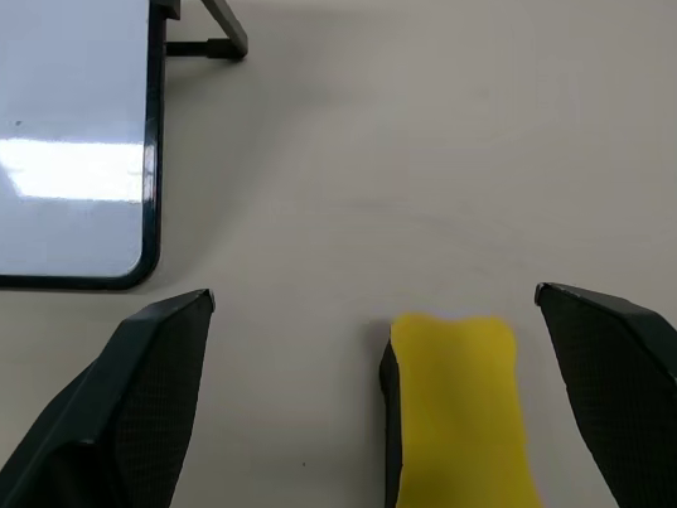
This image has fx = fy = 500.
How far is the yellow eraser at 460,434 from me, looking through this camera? 13.2 centimeters.
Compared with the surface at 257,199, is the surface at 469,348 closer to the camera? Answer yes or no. Yes.
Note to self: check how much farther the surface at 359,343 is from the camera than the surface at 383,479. 2.4 centimeters.
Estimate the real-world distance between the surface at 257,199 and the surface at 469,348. 9.5 centimeters.
